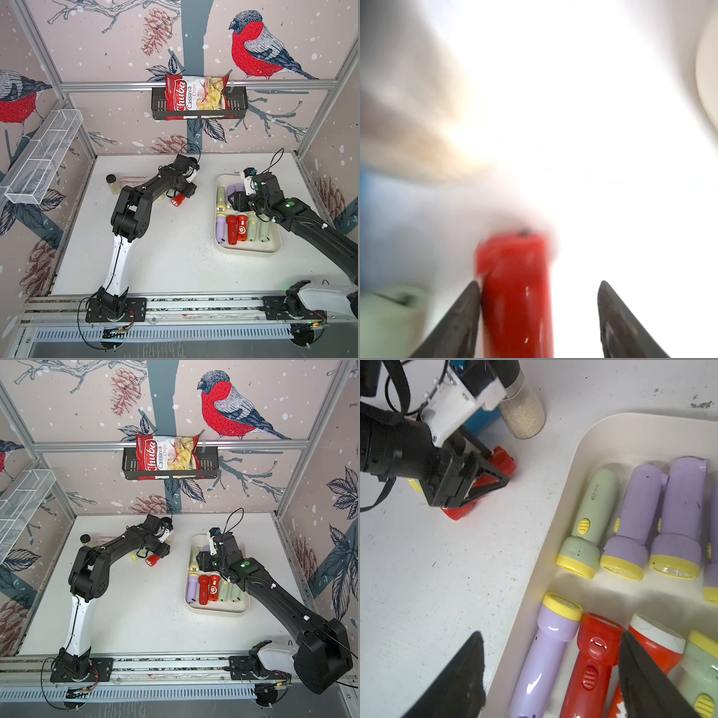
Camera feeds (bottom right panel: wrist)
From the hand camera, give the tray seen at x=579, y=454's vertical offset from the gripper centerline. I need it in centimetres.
Up 3.1 centimeters

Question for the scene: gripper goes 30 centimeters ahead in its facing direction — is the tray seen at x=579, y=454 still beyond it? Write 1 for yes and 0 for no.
0

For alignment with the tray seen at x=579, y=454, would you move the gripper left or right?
Right

